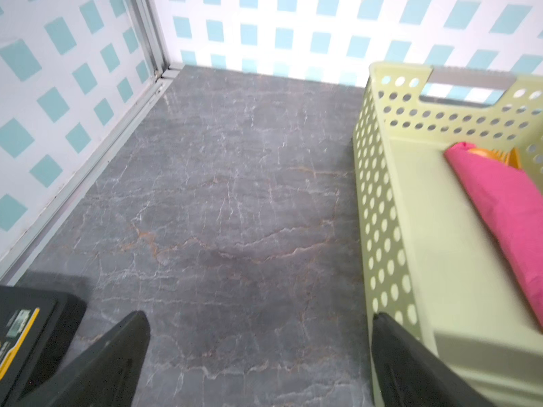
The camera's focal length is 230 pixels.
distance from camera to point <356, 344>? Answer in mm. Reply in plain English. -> Relative to the camera, point <356, 344> sits at a depth of 178 mm.
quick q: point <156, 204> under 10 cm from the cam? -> no
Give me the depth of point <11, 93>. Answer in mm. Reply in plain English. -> From the lens, point <11, 93> is about 221 mm away.
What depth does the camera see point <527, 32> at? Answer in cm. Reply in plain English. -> Point <527, 32> is at a depth of 32.5 cm.
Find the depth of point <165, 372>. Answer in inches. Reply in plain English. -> From the lens, point <165, 372> is about 6.4 in away.
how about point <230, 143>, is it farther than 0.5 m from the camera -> no
